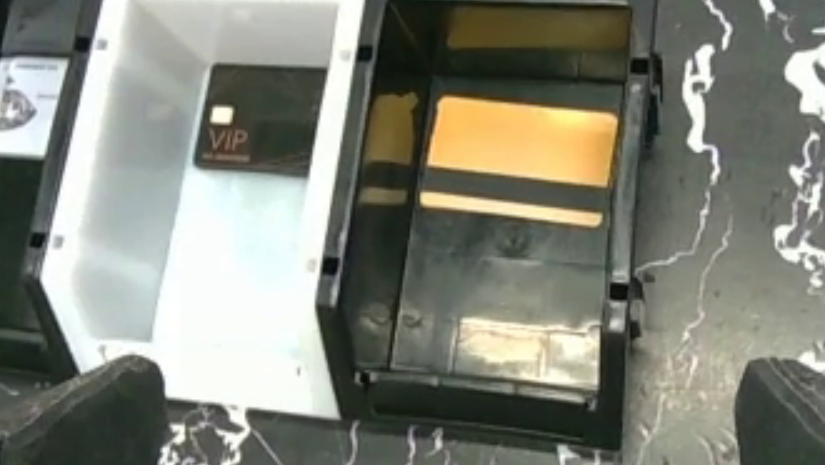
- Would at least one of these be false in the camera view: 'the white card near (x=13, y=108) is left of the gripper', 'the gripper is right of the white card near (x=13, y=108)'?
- no
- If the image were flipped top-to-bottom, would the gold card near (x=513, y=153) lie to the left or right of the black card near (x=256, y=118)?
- right
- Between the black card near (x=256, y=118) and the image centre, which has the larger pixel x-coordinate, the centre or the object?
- the centre
